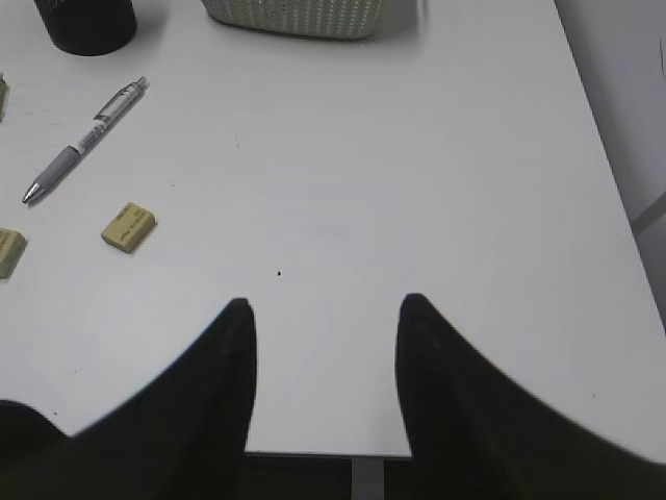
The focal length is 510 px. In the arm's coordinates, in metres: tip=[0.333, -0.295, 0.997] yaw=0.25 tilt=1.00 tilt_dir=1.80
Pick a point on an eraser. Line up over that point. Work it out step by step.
Eraser: at (128, 228)
Going straight down, the gripper lands at: (312, 471)
Offset right in the image ≈ -0.127 m
Offset up in the image ≈ 0.150 m
Image right, in the arm's axes = (cos(yaw), sin(yaw)) = (cos(0.25), sin(0.25)) = (0.969, 0.247)
Image up, in the arm's axes = (-sin(yaw), cos(yaw)) = (-0.247, 0.969)
Move = offset right · image right + offset up · image up = -0.127 · (0.969, 0.247) + 0.150 · (-0.247, 0.969) = (-0.160, 0.114) m
New position = tip + move = (0.333, -0.295) + (-0.160, 0.114) = (0.173, -0.181) m
Length of the move = √((-0.160)² + 0.114²) = 0.196 m
Lined up before moving (within 0.02 m)? 0.196 ≥ 0.02, so no
